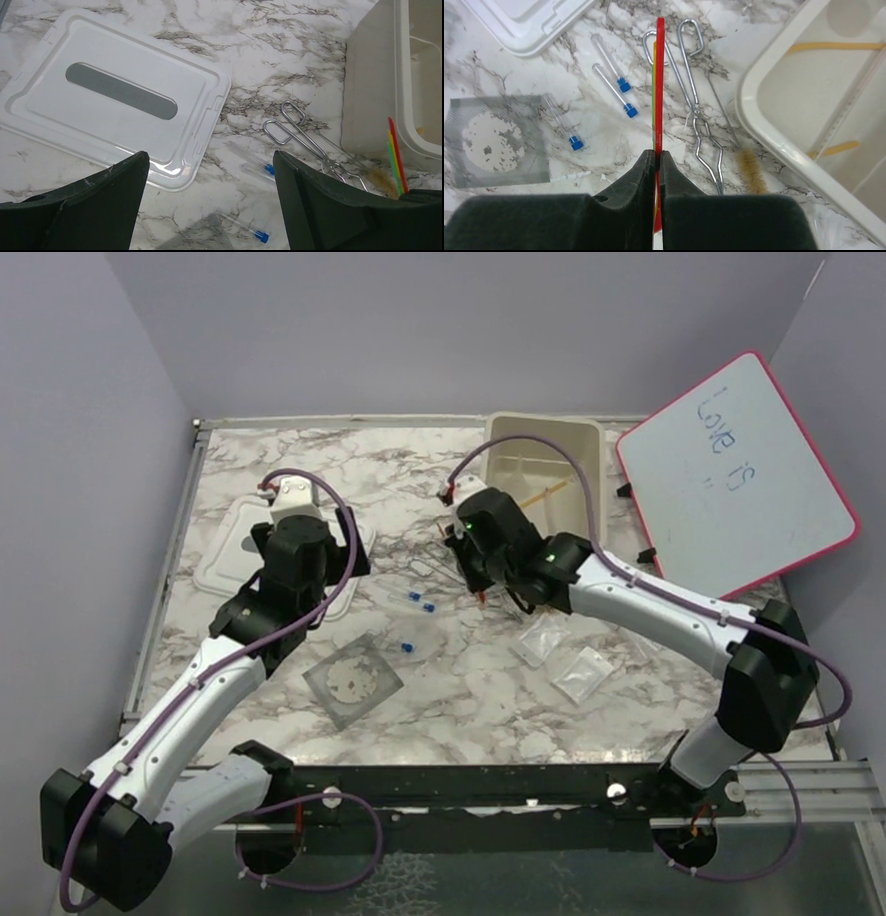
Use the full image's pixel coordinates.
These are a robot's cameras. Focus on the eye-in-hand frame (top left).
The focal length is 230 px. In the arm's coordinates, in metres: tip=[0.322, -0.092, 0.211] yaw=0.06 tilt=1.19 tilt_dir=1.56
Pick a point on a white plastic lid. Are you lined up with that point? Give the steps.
White plastic lid: pixel (63, 109)
Spot straight below the gripper: (192, 180)
Offset right in the picture ≈ -0.187 m
Offset up in the picture ≈ 0.093 m
Picture right, in the arm's axes = (cos(yaw), sin(yaw)) = (cos(0.06), sin(0.06)) = (0.998, 0.060)
Picture up, in the arm's axes = (-sin(yaw), cos(yaw)) = (-0.060, 0.998)
Move = offset right · picture right + offset up · picture up = -0.187 · (0.998, 0.060) + 0.093 · (-0.060, 0.998) = (-0.192, 0.082) m
Target = tip + move = (0.322, -0.092) + (-0.192, 0.082) = (0.130, -0.010) m
Distance to move = √((-0.192)² + 0.082²) = 0.209 m
Lined up (within 0.02 m)? 0.209 ≥ 0.02, so no
